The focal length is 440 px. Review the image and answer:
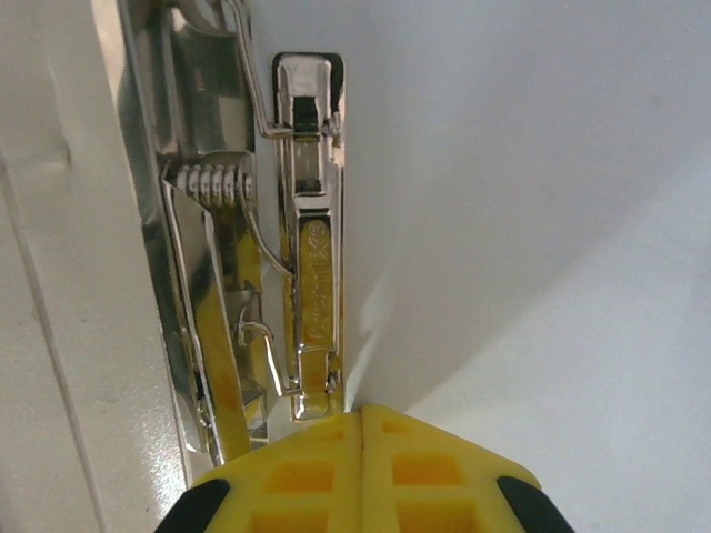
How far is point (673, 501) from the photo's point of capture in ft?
0.408

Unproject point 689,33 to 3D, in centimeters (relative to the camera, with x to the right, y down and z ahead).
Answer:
(5.7, -4.0, 7.4)

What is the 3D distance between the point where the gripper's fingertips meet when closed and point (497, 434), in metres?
0.034

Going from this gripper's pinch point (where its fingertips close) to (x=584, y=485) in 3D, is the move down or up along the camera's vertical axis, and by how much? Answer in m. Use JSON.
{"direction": "down", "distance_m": 0.023}

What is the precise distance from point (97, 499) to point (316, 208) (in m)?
0.077

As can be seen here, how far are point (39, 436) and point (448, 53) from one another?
100 mm

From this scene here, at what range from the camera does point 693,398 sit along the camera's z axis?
0.109 metres

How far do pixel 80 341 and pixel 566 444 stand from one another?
0.362 ft

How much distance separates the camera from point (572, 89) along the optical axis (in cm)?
7.4

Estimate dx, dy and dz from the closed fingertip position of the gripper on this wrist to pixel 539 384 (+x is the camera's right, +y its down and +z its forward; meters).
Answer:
(0.041, -0.009, 0.005)

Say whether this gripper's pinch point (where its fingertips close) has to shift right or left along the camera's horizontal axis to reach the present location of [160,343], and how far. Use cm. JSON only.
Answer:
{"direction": "left", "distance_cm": 3.6}

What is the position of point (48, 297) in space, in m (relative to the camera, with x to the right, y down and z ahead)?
(-0.051, 0.005, 0.071)

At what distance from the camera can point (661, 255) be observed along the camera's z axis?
91 mm

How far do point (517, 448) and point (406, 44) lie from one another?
93 millimetres

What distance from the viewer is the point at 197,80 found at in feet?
0.201

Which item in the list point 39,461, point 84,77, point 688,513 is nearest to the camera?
point 84,77

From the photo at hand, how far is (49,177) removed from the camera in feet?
0.212

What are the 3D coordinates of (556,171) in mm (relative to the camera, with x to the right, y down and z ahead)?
(37, -18, 79)

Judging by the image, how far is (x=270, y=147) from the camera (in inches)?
2.58

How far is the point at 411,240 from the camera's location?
0.079 meters

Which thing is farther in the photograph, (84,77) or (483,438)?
(483,438)

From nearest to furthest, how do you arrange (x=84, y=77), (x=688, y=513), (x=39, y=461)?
(x=84, y=77)
(x=39, y=461)
(x=688, y=513)

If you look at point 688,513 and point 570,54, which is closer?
point 570,54

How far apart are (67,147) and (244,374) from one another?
1.80 inches

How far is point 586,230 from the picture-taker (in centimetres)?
8.5

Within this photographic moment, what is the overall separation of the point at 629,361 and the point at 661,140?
0.166 ft

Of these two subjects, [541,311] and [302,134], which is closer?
[302,134]
